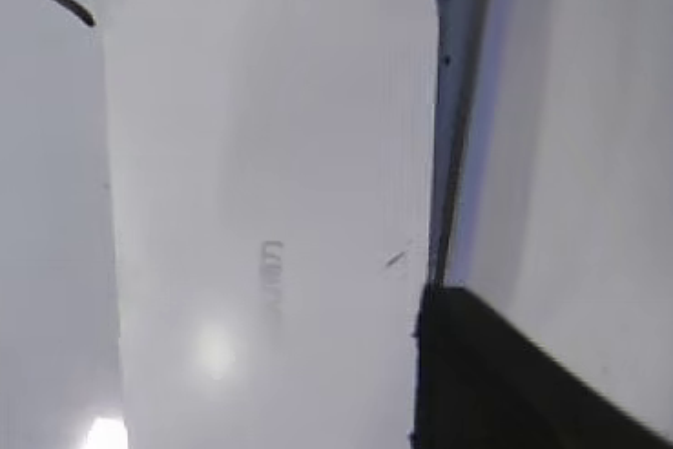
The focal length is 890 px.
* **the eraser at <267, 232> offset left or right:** 1.5 cm to the right
